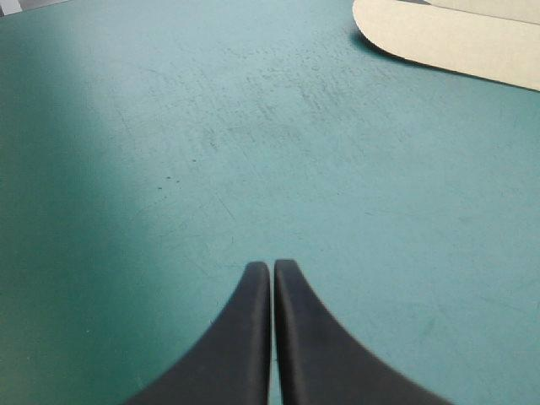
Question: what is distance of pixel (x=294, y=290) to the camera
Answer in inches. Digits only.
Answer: 3.8

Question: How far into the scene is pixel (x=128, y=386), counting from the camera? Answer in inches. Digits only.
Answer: 10.3

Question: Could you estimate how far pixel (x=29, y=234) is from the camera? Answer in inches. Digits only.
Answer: 13.5

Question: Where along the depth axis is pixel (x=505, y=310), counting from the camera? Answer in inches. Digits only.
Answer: 11.2

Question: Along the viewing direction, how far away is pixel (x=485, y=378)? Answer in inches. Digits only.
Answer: 10.1

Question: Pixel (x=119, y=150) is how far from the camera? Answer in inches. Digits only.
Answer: 16.0

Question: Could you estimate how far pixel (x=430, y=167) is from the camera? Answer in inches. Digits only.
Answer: 14.9

